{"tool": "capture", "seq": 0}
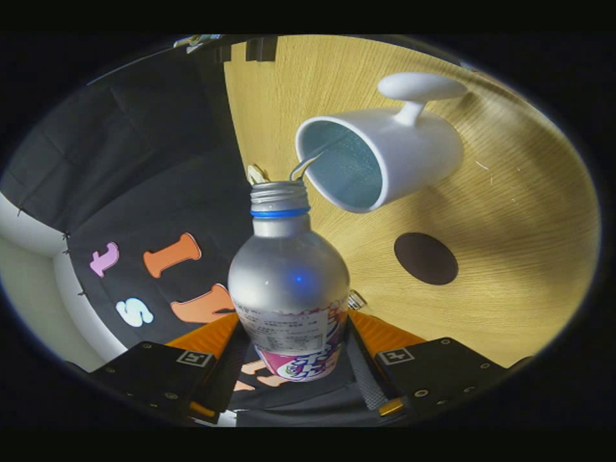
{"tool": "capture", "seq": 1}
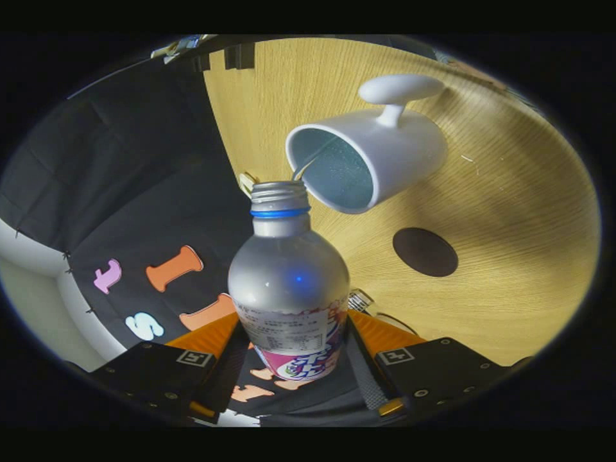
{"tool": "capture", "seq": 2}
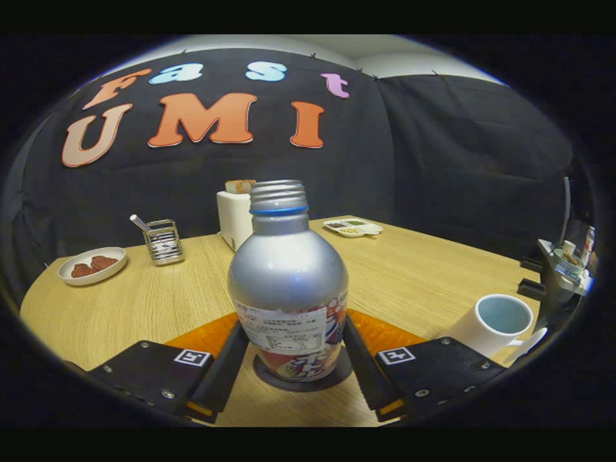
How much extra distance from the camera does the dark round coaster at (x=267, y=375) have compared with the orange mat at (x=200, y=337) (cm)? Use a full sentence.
Relative to the camera, the dark round coaster at (x=267, y=375) is deeper than the orange mat at (x=200, y=337) by 3.6 centimetres.
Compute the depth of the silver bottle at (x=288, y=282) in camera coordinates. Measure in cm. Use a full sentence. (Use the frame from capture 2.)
From where the picture was taken, the silver bottle at (x=288, y=282) is about 8.9 centimetres away.
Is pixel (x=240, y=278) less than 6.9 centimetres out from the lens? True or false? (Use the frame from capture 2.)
false
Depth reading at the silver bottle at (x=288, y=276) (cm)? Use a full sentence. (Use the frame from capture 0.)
The silver bottle at (x=288, y=276) has a depth from the camera of 8.6 centimetres.
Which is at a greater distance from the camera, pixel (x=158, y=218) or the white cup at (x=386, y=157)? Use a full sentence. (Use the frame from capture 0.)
Between pixel (x=158, y=218) and the white cup at (x=386, y=157), the greater distance from the camera belongs to pixel (x=158, y=218).
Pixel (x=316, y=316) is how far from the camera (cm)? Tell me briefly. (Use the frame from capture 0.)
Pixel (x=316, y=316) sits 8.9 centimetres from the camera.
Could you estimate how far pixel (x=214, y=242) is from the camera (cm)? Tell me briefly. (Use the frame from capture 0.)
The range from the camera to pixel (x=214, y=242) is 63.6 centimetres.
